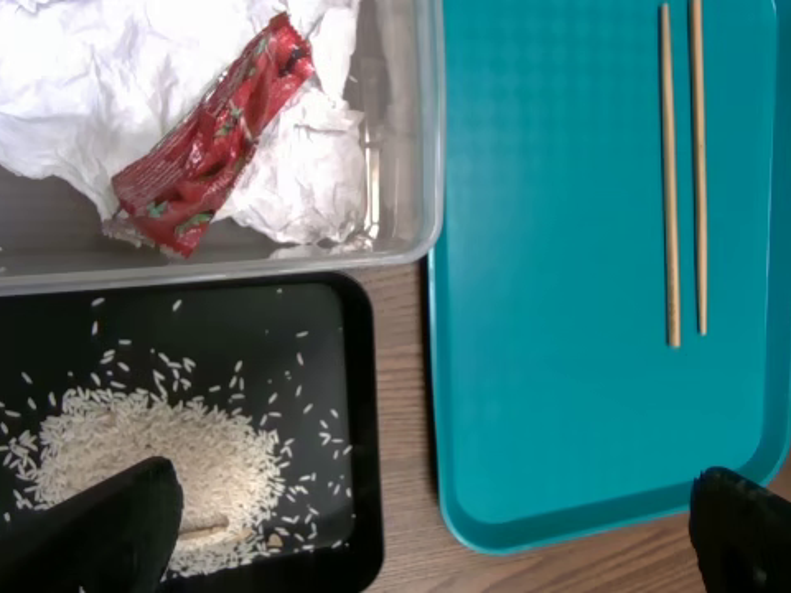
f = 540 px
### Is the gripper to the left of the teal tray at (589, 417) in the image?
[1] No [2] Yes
2

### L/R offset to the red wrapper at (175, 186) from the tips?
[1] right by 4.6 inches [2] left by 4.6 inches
2

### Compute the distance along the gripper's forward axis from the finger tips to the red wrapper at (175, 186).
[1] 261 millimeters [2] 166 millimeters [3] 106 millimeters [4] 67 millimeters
2

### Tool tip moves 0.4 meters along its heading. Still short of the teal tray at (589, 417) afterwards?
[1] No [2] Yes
1

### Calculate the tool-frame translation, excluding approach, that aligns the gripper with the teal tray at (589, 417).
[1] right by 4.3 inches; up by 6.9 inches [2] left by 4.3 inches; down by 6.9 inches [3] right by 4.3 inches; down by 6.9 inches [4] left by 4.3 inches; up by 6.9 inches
3

